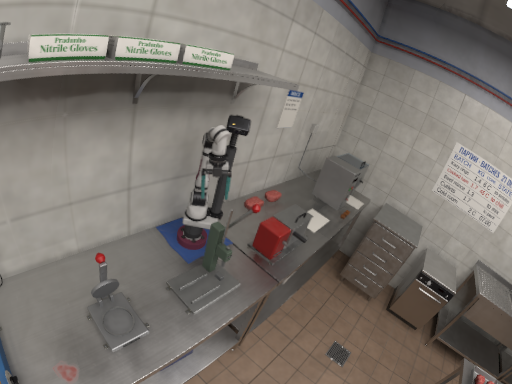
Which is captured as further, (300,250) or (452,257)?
(452,257)

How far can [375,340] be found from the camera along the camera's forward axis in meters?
2.107

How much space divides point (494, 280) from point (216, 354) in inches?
116.36

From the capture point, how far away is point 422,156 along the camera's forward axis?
7.796 ft

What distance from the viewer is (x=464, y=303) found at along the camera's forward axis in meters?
2.248

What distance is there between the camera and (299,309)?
2284mm

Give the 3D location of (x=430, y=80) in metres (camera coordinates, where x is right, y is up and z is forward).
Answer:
(1.809, 1.156, 2.116)

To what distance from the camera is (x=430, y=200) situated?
240.7 cm

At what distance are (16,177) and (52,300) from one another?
1.745 feet

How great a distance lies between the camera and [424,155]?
2359 mm

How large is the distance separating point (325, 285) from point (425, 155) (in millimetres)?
1774

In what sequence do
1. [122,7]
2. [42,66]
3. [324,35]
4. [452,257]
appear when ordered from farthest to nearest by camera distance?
[452,257] > [324,35] > [122,7] > [42,66]

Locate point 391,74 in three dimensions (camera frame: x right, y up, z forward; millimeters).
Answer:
(1468, 1273, 2371)

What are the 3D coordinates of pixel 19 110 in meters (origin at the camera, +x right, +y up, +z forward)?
(-0.795, 0.274, 0.592)

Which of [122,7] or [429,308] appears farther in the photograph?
[429,308]

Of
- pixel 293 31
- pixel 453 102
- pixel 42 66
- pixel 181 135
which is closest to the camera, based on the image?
pixel 42 66

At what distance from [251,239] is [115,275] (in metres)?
0.828

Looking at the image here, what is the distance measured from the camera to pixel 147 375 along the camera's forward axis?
731 millimetres

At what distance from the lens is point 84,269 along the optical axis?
1010mm

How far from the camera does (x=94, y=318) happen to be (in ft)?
2.674

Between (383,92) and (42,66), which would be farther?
(383,92)

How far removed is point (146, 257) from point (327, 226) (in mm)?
1337

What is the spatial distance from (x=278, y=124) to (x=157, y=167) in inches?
37.85
